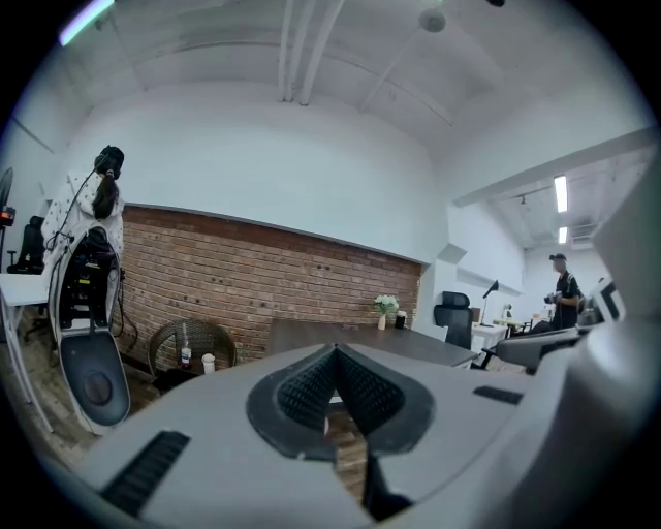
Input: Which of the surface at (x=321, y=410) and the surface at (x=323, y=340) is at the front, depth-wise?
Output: It's the surface at (x=321, y=410).
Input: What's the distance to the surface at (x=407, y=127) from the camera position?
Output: Approximately 1.50 m.
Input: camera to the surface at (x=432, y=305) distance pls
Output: Roughly 1.38 m from the viewpoint.
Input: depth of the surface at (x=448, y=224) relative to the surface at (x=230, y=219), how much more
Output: The surface at (x=448, y=224) is farther by 0.27 m.
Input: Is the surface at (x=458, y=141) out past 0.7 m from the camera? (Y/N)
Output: Y
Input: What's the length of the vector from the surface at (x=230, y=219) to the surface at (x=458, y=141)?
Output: approx 2.53 m
